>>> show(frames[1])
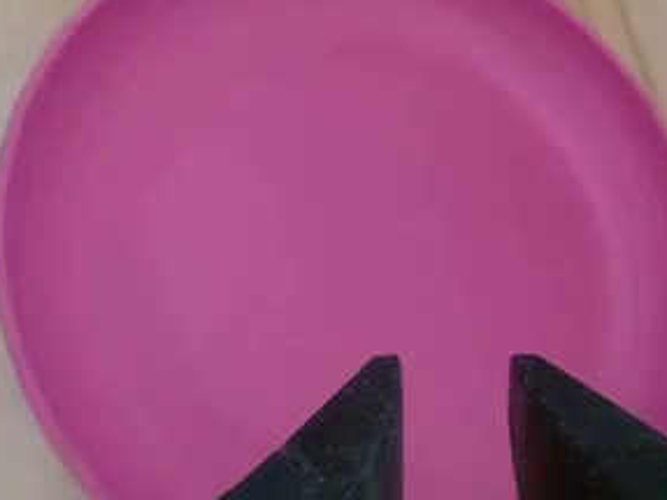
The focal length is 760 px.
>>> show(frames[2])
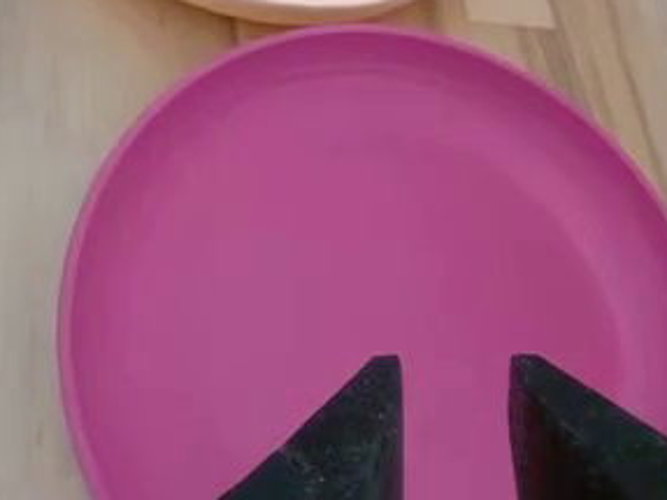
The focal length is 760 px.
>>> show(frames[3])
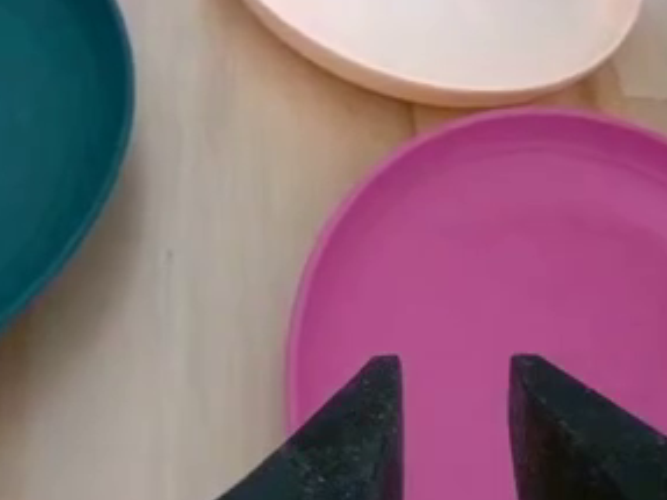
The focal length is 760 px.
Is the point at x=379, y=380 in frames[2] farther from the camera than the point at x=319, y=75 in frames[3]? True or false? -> False
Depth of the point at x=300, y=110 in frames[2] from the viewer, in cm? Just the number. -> 24.0
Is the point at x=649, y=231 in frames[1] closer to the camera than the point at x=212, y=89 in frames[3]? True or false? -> True
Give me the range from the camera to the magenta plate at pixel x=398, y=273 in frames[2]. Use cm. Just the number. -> 23.4
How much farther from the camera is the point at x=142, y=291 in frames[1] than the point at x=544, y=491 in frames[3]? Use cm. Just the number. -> 10.7
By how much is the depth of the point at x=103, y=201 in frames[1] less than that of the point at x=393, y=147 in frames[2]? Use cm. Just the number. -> 5.2
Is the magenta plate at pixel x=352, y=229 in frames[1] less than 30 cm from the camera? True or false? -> True
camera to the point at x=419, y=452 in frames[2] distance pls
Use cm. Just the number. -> 21.3
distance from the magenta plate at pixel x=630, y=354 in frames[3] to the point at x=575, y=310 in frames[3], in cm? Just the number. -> 2.3
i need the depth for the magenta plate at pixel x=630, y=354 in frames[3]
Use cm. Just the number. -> 24.3
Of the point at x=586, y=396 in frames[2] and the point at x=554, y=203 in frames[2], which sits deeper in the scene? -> point at x=554, y=203 in frames[2]
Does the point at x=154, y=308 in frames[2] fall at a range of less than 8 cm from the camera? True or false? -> False
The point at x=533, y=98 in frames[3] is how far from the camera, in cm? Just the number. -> 29.2
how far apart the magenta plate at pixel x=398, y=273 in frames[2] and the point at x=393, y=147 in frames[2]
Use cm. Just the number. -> 4.4
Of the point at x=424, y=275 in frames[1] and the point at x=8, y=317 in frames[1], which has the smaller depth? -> point at x=8, y=317 in frames[1]
